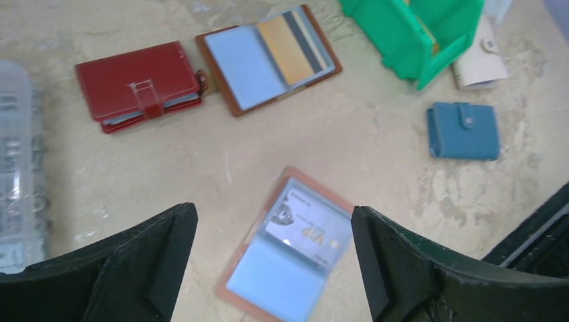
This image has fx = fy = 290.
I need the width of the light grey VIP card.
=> about 0.062 metres
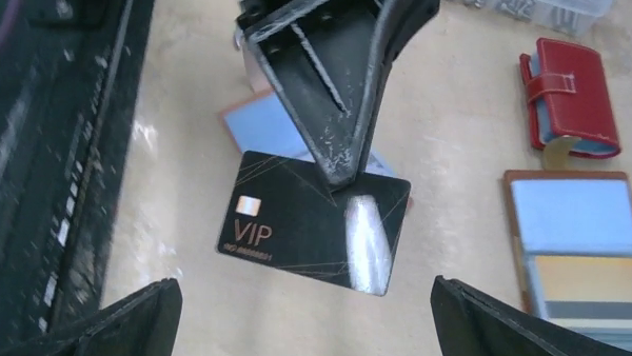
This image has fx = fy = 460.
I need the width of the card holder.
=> about 0.069 metres
